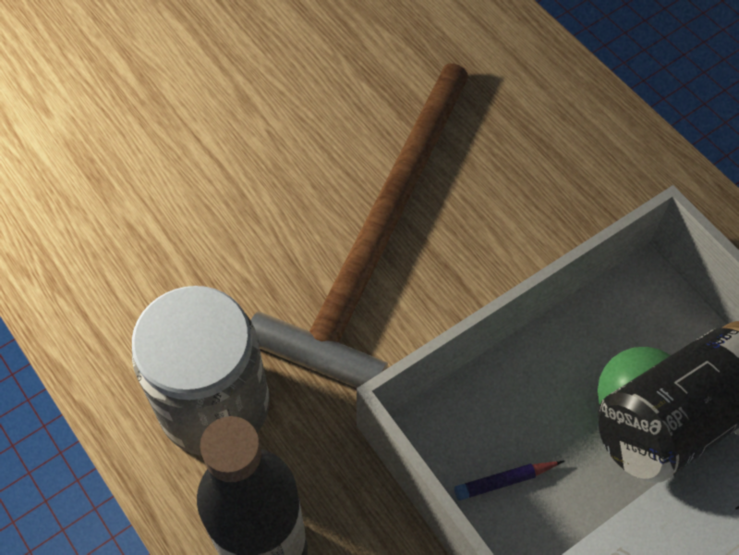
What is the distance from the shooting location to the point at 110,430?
76.3 centimetres

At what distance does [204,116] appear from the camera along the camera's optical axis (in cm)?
90.6

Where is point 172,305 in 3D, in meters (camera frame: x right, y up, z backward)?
(-0.133, -0.019, -0.677)

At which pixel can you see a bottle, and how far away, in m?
(248,494), 0.548 m

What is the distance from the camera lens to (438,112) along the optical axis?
0.880m

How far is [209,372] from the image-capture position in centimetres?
65.4

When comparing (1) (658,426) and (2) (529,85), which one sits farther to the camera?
(2) (529,85)

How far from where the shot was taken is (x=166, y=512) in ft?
2.407

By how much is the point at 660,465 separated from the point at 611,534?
0.067 meters

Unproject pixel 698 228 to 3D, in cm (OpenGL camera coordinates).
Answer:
(25.3, 3.8, -77.2)

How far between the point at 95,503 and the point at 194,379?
3.081 feet

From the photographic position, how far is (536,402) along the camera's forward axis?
0.774 meters

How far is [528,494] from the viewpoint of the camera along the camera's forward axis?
2.426 ft

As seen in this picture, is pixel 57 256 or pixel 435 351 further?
pixel 57 256

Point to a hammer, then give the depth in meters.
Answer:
(364, 254), 0.810 meters

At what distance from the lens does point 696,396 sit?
25.16 inches

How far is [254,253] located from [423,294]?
145 millimetres

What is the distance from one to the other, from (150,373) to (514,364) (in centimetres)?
29.1

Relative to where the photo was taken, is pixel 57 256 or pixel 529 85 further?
pixel 529 85
